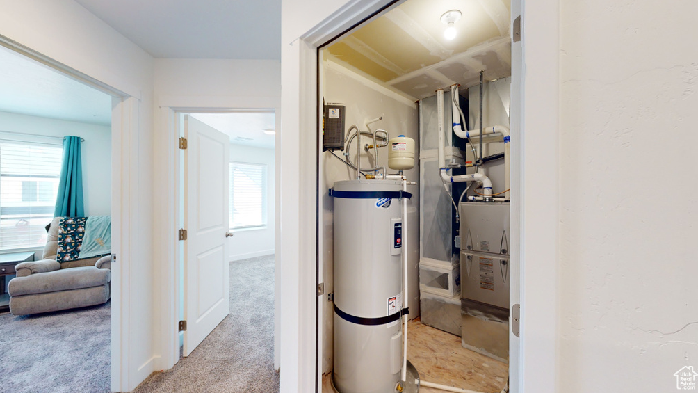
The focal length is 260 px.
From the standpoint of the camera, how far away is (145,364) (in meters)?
1.88

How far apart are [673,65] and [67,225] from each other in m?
5.21

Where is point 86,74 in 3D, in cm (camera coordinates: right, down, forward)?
(-154, -72, 150)

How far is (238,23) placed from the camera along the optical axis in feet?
5.30

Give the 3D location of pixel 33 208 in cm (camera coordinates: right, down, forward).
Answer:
(-437, 16, 354)

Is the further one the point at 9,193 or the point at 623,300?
the point at 9,193

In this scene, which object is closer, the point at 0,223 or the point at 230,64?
the point at 230,64

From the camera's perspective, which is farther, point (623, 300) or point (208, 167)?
point (208, 167)

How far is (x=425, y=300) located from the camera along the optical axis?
2.68 metres

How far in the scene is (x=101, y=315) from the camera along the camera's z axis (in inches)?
113

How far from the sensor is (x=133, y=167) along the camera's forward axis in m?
1.79

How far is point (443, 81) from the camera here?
2421 mm

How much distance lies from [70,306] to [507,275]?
14.9 feet

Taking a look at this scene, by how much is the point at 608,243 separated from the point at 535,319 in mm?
180

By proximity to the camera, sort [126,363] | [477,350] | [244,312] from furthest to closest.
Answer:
[244,312] → [477,350] → [126,363]

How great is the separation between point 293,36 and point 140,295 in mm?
2045

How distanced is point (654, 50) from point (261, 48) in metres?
2.08

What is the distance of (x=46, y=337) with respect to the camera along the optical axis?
2426 millimetres

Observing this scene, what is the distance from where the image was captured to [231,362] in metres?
2.08

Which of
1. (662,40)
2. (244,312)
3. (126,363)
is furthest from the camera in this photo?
(244,312)

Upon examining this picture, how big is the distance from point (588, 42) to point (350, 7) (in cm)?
75

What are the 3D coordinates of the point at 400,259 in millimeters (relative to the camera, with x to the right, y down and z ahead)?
(349, 430, 1745)

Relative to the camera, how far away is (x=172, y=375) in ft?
6.28
